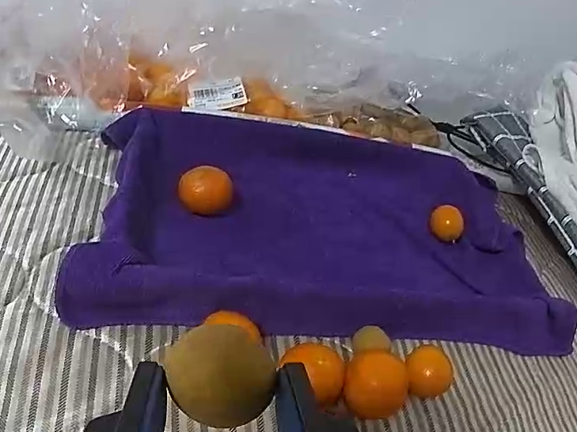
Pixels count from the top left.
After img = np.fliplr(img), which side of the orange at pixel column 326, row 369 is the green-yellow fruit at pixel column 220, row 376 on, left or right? right
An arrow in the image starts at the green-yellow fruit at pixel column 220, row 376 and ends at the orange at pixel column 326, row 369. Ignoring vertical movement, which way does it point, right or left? right
